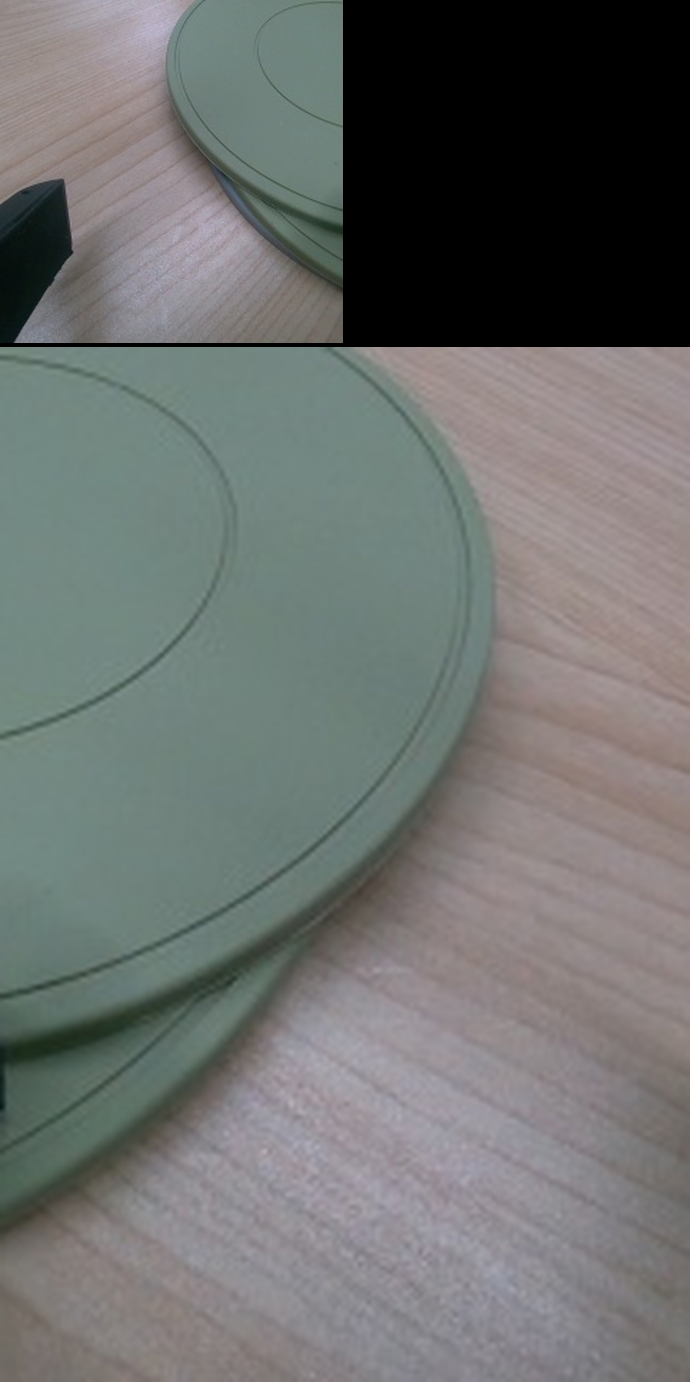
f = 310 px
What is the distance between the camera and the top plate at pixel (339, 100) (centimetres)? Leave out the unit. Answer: 11.3
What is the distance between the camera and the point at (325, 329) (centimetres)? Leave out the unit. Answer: 9.4
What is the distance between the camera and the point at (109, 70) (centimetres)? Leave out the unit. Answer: 15.4
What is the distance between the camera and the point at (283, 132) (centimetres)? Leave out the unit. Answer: 10.3
